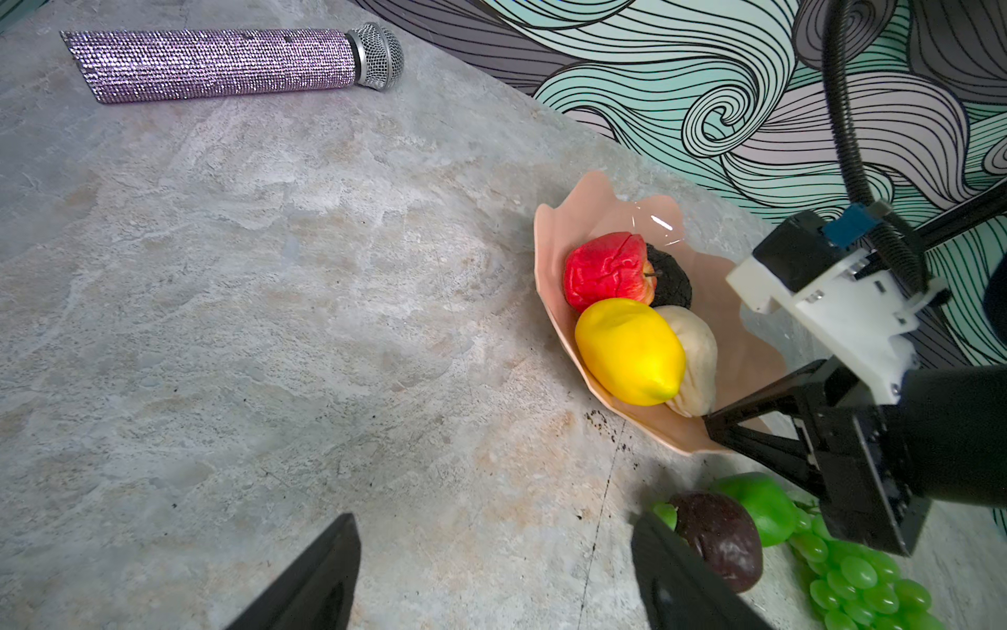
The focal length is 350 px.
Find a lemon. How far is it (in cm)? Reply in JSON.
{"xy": [627, 342], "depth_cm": 23.1}
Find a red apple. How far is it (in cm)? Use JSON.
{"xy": [610, 270], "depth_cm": 27.9}
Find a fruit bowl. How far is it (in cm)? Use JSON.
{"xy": [592, 215], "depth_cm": 33.4}
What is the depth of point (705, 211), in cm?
55.2
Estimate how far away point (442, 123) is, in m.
0.387
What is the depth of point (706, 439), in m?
0.255
